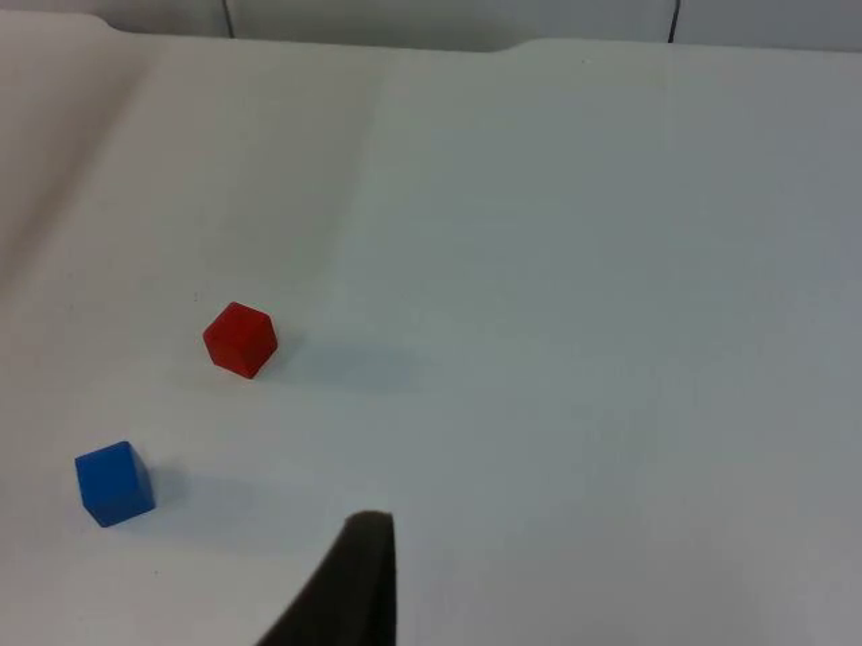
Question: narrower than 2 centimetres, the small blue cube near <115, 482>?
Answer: no

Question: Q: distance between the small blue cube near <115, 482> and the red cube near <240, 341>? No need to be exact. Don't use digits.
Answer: eleven centimetres

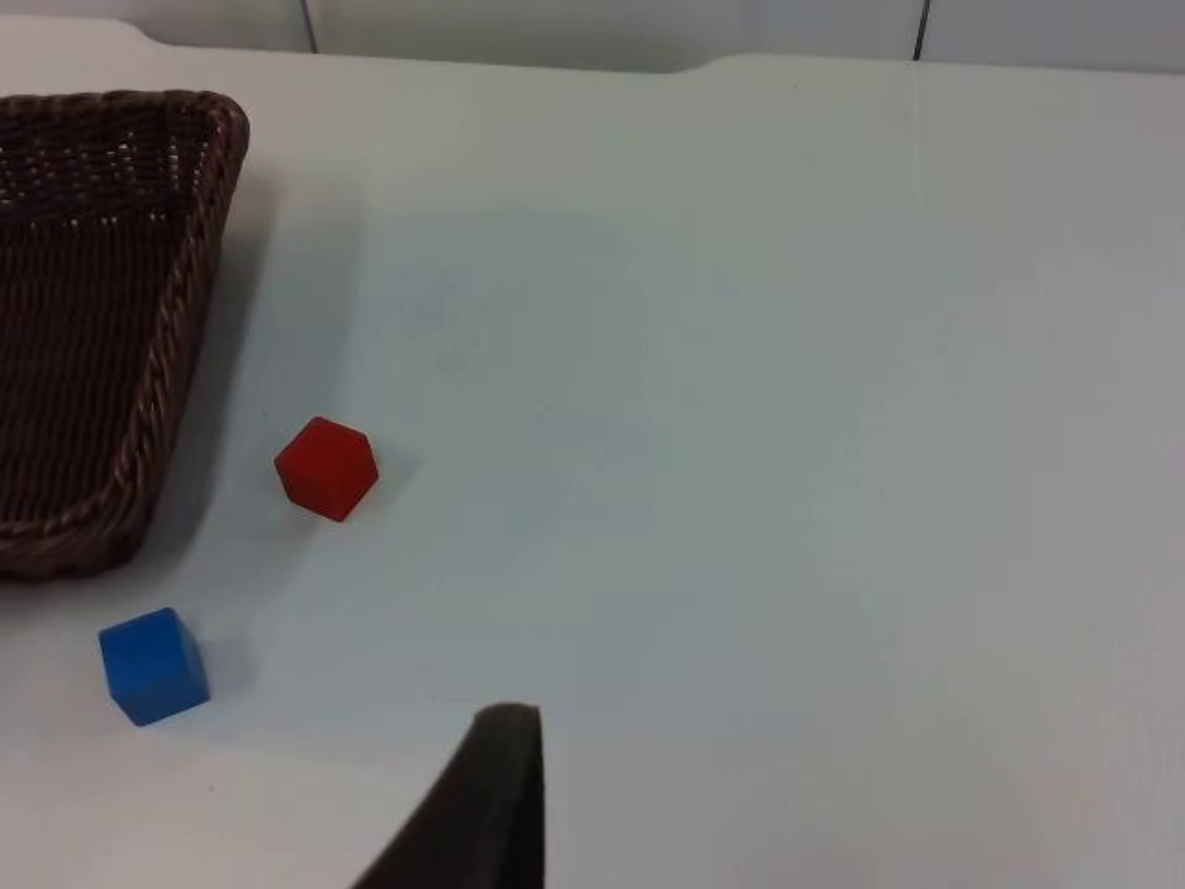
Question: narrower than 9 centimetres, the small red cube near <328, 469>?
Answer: yes

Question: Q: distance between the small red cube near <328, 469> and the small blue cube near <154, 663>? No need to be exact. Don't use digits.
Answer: eleven centimetres

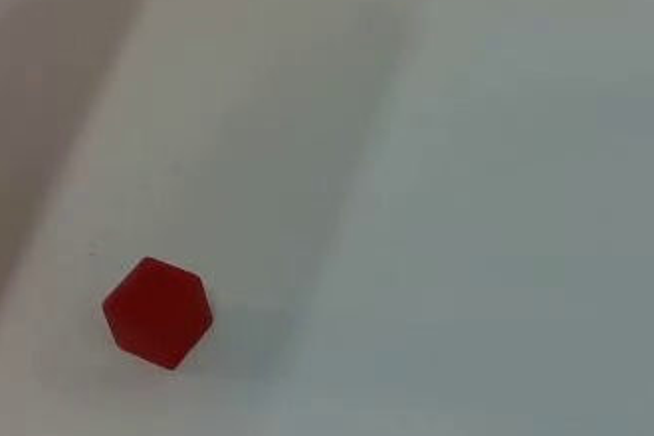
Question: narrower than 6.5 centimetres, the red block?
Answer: yes

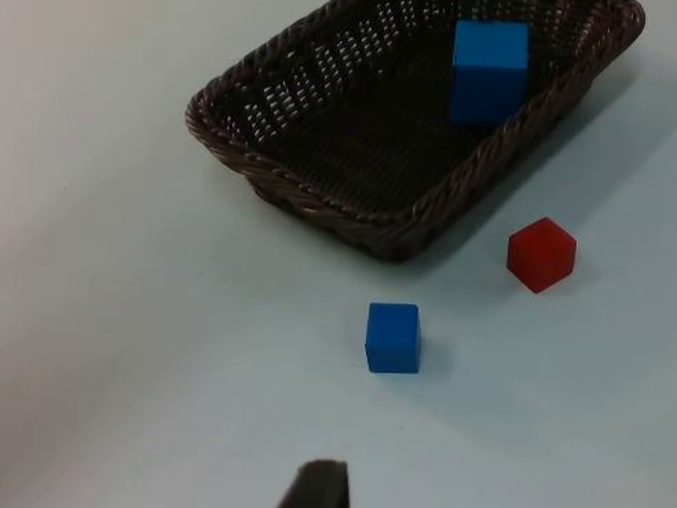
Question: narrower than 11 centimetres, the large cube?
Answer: yes

